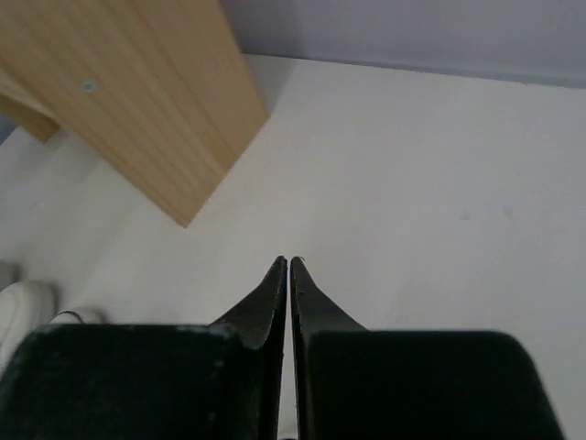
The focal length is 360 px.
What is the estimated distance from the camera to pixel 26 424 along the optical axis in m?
0.029

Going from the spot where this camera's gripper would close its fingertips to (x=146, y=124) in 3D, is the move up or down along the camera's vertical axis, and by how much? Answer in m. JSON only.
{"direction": "up", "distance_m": 0.117}

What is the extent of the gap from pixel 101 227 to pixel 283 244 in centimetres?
27.4

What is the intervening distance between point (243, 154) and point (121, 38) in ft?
0.703

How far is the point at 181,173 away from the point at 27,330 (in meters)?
0.267

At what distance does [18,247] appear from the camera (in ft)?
1.718

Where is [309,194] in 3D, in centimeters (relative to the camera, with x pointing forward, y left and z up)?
(44.2, -1.9, 3.0)

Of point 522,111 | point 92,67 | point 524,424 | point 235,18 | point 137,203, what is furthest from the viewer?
point 235,18

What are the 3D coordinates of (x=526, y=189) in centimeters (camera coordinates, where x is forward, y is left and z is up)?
(37.7, -24.6, 3.2)

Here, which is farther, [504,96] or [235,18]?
[235,18]

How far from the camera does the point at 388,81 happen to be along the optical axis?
0.491 m

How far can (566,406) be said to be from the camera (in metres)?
0.287

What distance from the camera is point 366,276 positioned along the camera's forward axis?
377mm

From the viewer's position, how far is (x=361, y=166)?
44.2 centimetres

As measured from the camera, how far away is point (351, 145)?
460 millimetres

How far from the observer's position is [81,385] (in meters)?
0.031

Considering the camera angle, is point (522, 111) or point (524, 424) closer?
point (524, 424)

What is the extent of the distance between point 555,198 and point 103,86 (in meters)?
0.453

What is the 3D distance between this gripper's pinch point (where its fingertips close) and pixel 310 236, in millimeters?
267

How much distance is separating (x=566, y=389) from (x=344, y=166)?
30.4 centimetres

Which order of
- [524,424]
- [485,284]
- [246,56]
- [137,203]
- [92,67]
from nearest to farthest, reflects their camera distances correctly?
1. [524,424]
2. [92,67]
3. [485,284]
4. [137,203]
5. [246,56]

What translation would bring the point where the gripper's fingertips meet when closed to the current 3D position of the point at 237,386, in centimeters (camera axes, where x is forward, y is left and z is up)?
(-10.3, 0.5, -0.4)

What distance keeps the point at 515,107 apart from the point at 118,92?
0.439 meters

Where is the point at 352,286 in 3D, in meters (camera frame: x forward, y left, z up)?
(0.376, -0.060, -0.070)

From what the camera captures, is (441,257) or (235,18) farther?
(235,18)

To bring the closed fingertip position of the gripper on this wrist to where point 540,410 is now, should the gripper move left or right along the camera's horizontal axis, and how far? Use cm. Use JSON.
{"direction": "right", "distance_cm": 2.4}

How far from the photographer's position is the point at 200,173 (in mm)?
455
